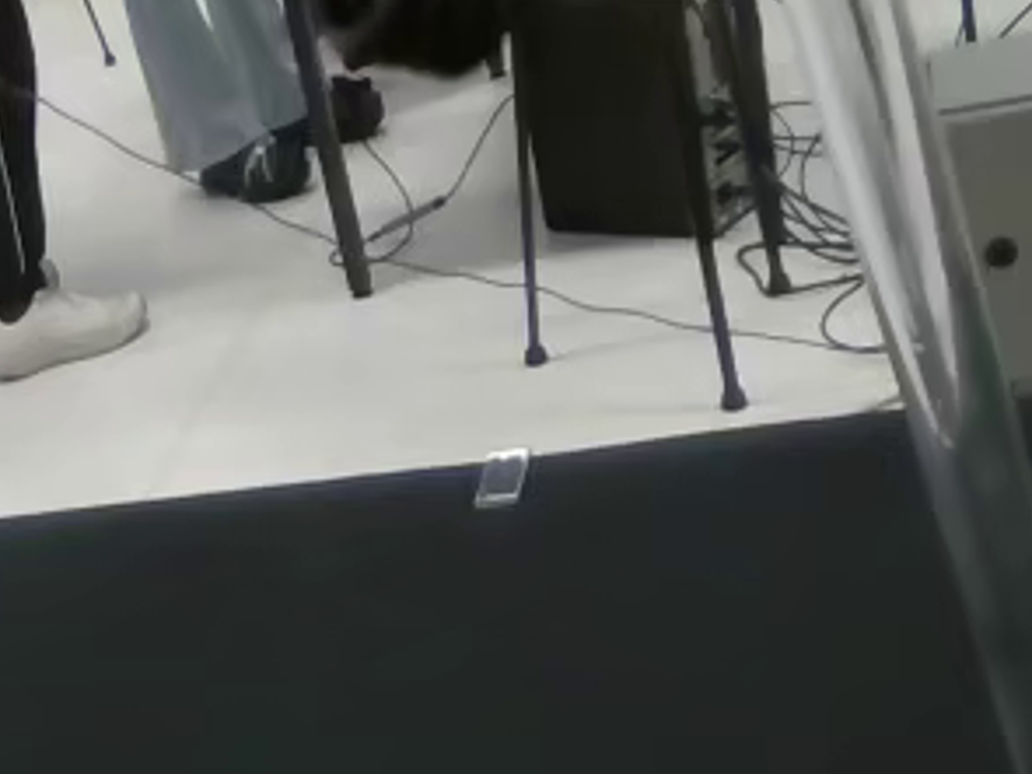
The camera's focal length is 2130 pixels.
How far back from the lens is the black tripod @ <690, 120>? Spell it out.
Two hundred eighty-six centimetres.
